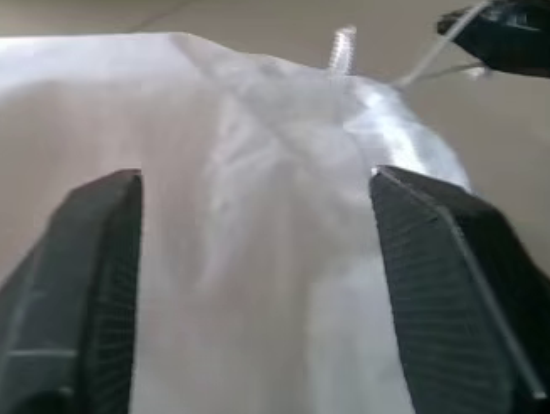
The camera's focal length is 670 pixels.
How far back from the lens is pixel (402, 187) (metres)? 0.096 metres
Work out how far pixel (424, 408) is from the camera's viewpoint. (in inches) 3.4 inches
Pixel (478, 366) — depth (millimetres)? 70 millimetres
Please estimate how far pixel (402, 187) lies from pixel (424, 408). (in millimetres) 29 millimetres
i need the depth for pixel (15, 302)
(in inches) 2.6 inches
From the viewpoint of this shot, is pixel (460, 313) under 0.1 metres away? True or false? true
